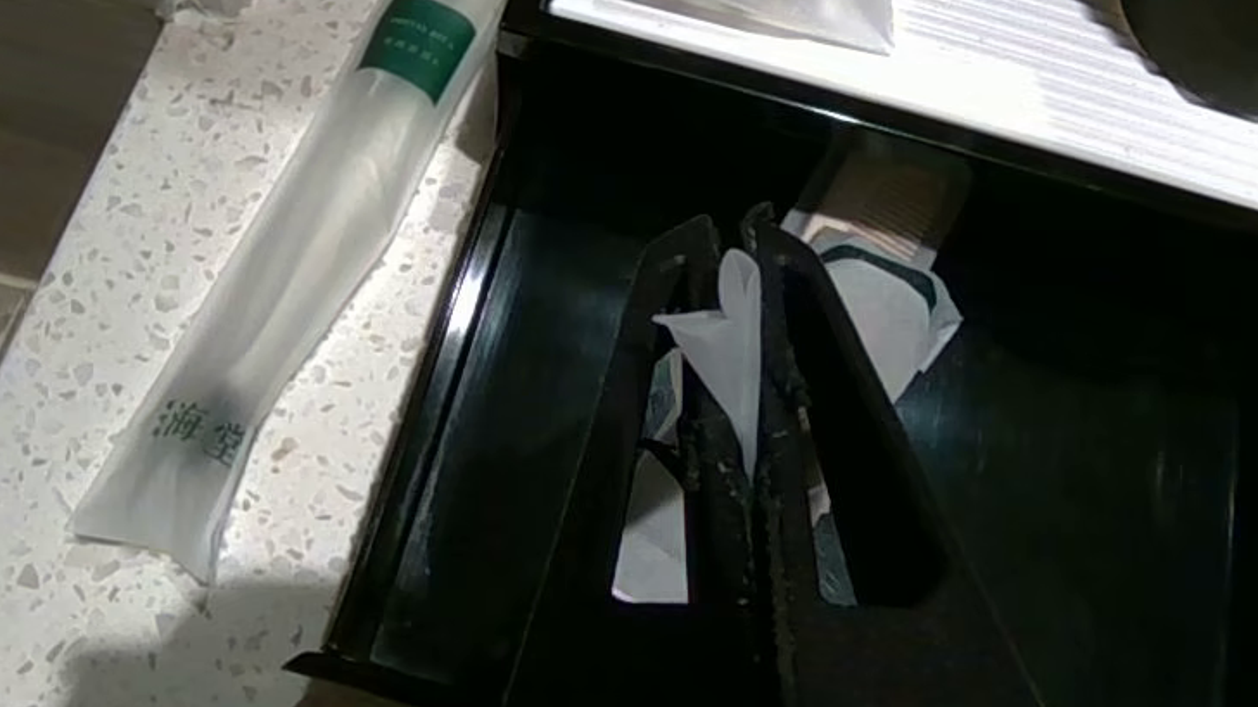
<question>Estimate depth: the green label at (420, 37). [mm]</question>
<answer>301</answer>
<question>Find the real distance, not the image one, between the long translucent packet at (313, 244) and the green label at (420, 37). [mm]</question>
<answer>68</answer>
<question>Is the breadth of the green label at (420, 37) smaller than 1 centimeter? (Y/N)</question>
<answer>N</answer>
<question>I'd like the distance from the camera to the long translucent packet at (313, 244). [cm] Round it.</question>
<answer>27</answer>
